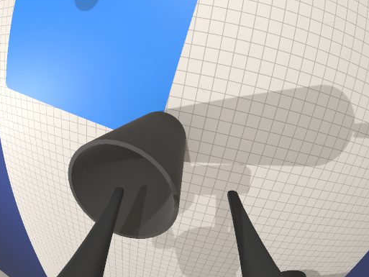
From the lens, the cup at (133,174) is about 21.2 centimeters away.
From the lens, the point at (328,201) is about 23.7 centimeters away.
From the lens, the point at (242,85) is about 20.5 centimeters away.
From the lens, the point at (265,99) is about 20.6 centimeters away.
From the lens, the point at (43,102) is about 24.8 centimeters away.
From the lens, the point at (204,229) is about 28.2 centimeters away.
